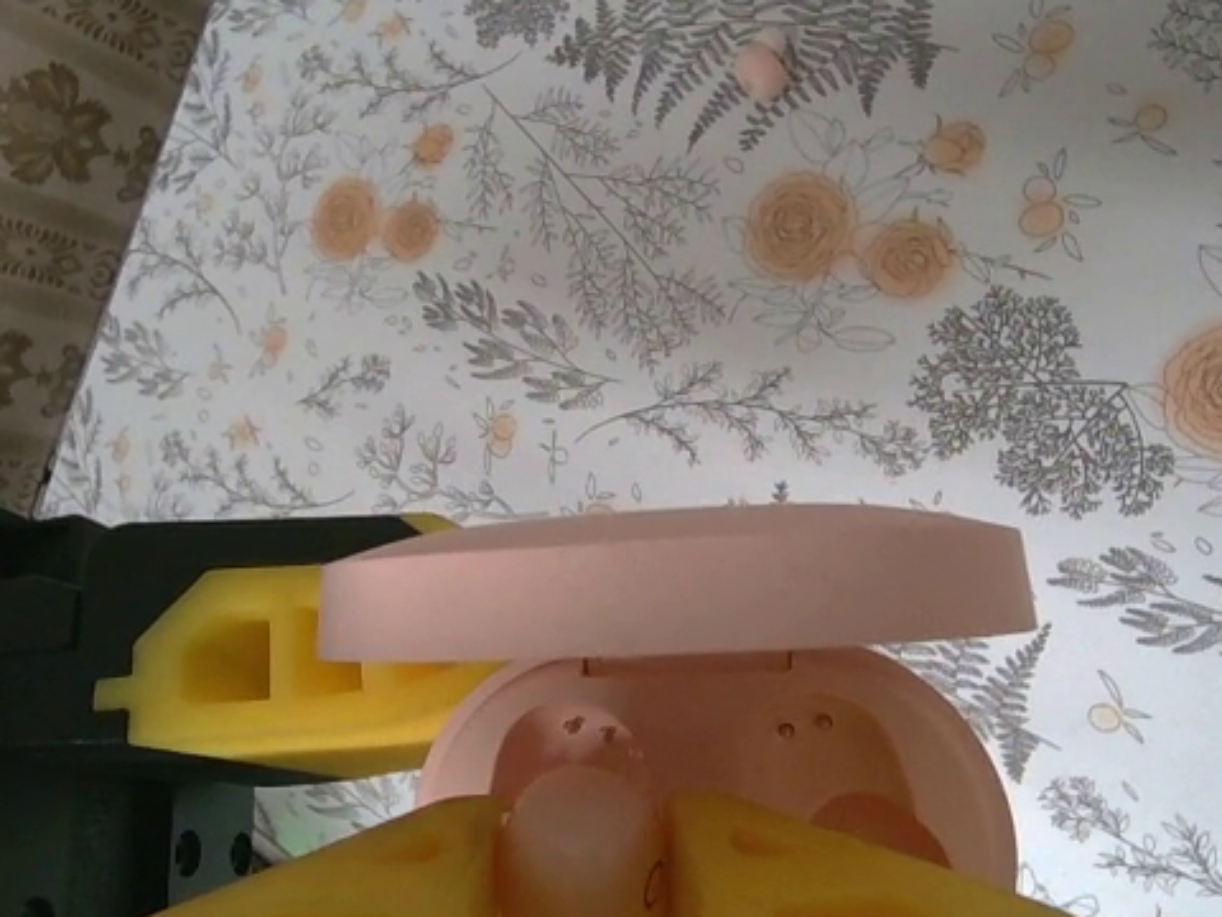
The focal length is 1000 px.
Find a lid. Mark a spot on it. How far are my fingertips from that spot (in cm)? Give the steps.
Where the fingertips would meet: pixel (585, 839), depth ≈ 9.3 cm
Lid: pixel (782, 576), depth ≈ 6.5 cm
Ahead = object depth - fingertip depth = 6.5 - 9.3 = -2.8 cm
Right of the fingertips ≈ 1.3 cm
Down from the fingertips ≈ -2.8 cm
Total distance = sqrt(ahead^2 + right^2 + down^2) = sqrt((-2.8)^2 + 1.3^2 + (-2.8)^2) = 4.2 cm
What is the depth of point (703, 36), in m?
0.38
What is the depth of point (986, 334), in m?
0.32
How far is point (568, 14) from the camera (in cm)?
41.5
